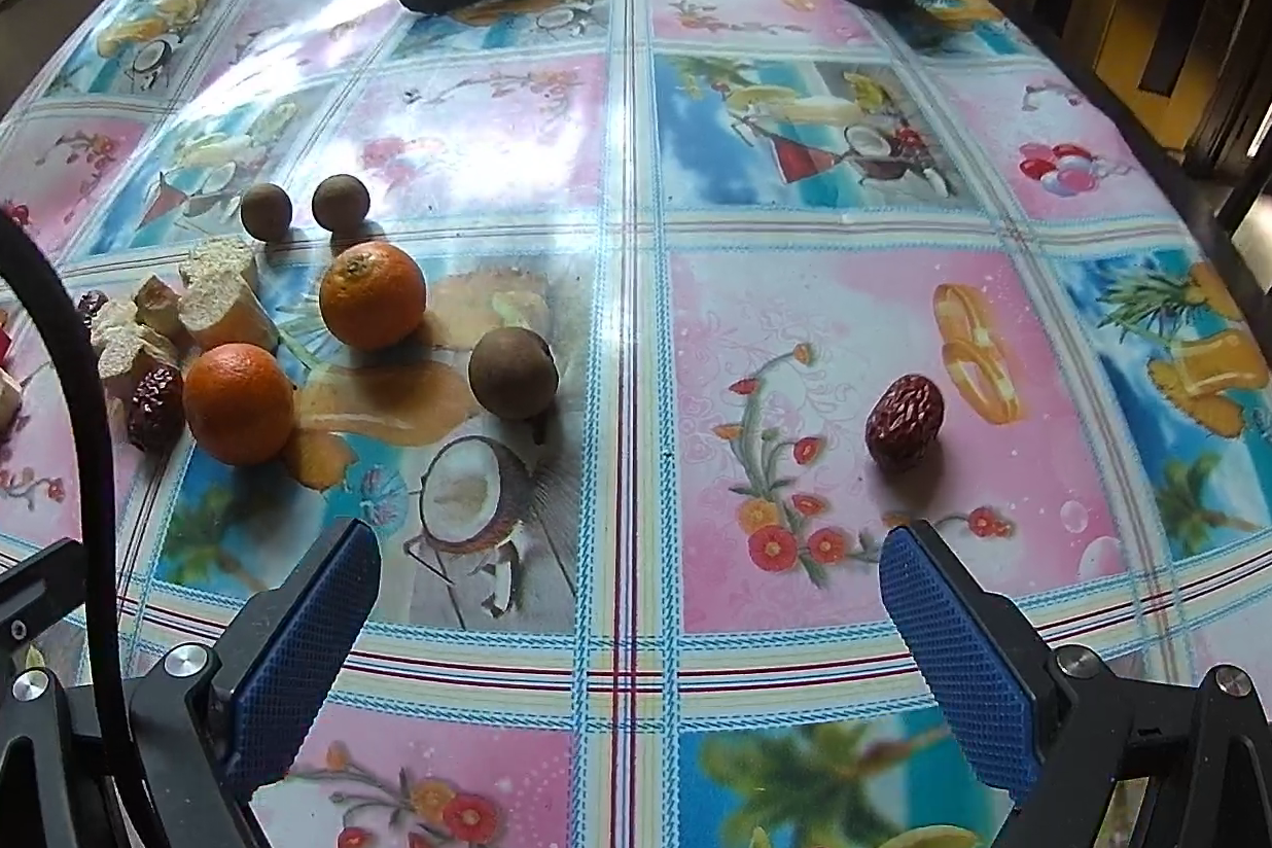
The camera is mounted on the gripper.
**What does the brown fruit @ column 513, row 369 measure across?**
24 millimeters

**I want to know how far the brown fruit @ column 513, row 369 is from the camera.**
160 millimeters

